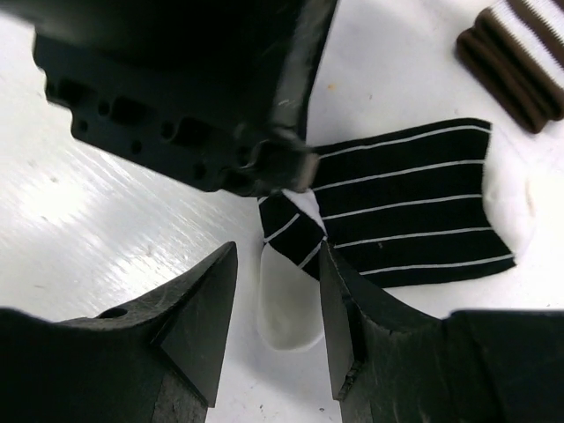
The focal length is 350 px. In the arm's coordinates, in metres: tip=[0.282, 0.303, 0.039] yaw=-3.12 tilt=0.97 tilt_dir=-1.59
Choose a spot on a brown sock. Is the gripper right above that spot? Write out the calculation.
Brown sock: pixel (512, 50)
Going straight down, the gripper lands at: (276, 251)
Gap right in the image ≈ 0.125 m
Gap up in the image ≈ 0.105 m
Image right, in the arm's axes = (cos(yaw), sin(yaw)) = (cos(-3.12), sin(-3.12)) = (-1.000, -0.022)
Image up, in the arm's axes = (-sin(yaw), cos(yaw)) = (0.022, -1.000)
Move = gap right × image right + gap up × image up = 0.125 × (-1.000, -0.022) + 0.105 × (0.022, -1.000) = (-0.123, -0.108) m
Goal = tip + move = (0.282, 0.303) + (-0.123, -0.108) = (0.159, 0.195) m
Length of the move = √((-0.123)² + (-0.108)²) = 0.164 m
Lined up (within 0.02 m)? 0.164 ≥ 0.02, so no
